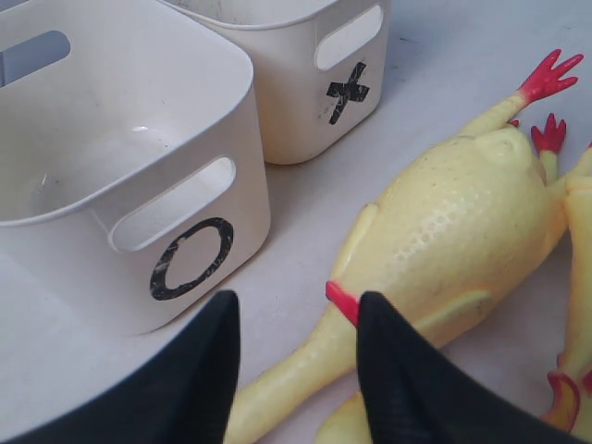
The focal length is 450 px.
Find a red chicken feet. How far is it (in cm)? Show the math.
Location: (543, 83)
Edge pixels: (539, 64), (564, 89)
Apparent size = sqrt((564 - 539)^2 + (89 - 64)^2) = 35 px
True size ≈ 2.3 cm
Depth = focal length * true size / apparent size = 450 * 2.3 / 35 = 29.6 cm
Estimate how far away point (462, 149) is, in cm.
22.8
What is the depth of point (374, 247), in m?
0.234
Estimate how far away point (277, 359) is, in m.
0.300
